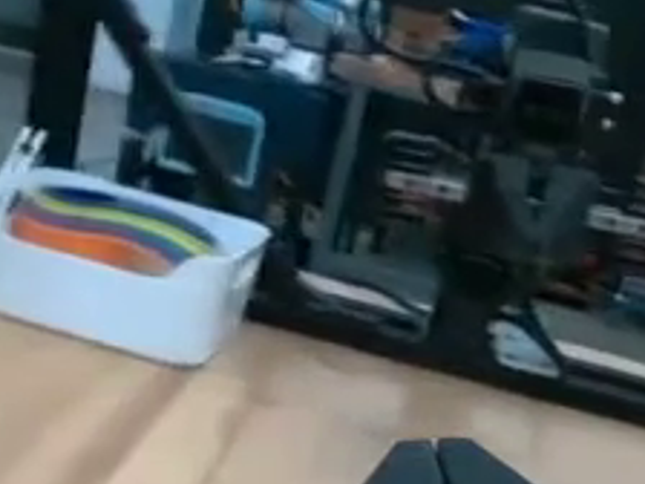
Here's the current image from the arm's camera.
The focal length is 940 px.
pixel x=269, y=341 distance from viewpoint (cm)	69.7
pixel x=355, y=70 depth value (cm)	276.6
extra depth of pixel x=370, y=151 over pixel x=447, y=278 (cm)	209.9
pixel x=614, y=315/pixel x=56, y=246 farther from lens	pixel x=614, y=315
estimated depth of pixel x=125, y=41 (cm)	71.2
